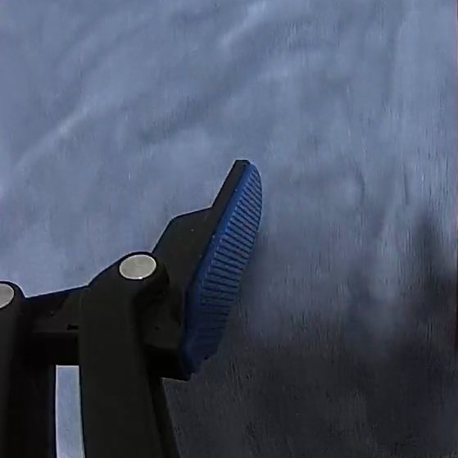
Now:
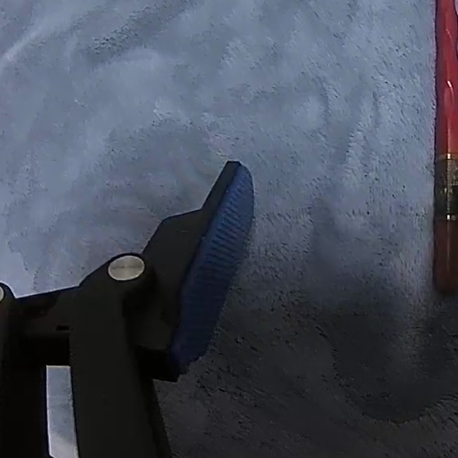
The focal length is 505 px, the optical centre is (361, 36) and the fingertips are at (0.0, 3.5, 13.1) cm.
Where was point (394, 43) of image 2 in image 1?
[423, 128]
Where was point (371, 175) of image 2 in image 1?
[402, 249]
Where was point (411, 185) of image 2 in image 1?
[437, 258]
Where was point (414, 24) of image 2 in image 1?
[441, 111]
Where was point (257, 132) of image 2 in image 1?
[300, 210]
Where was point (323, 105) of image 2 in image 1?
[359, 186]
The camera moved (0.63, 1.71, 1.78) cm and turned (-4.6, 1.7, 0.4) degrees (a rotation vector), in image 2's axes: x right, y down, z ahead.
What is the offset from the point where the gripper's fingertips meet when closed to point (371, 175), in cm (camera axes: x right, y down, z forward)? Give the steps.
Same point in image 1: (402, 249)
Lens distortion: too large to triangulate
Depth ≈ 14.6 cm
Right of the camera = (x - centre x) * depth / focal length = (371 - 361) * 14.6 / 505 = 0.3 cm
Down from the camera = (y - centre y) * depth / focal length = (175 - 36) * 14.6 / 505 = 4.0 cm
From the fingertips = (right, down, depth) - fingertips = (0.3, 4.0, 14.6) - (0.0, 3.5, 13.1) = (0.3, 0.5, 1.5) cm
Would the fingertips close on that exact spot? maybe
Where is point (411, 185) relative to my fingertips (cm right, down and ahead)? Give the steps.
Same point in image 1: (437, 258)
Lens distortion: too large to triangulate
Depth ≈ 14.5 cm
Right of the camera = (x - centre x) * depth / focal length = (411 - 361) * 14.5 / 505 = 1.4 cm
Down from the camera = (y - centre y) * depth / focal length = (185 - 36) * 14.5 / 505 = 4.3 cm
From the fingertips = (right, down, depth) - fingertips = (1.4, 4.3, 14.5) - (0.0, 3.5, 13.1) = (1.4, 0.8, 1.4) cm
Would the fingertips close on that exact spot? maybe
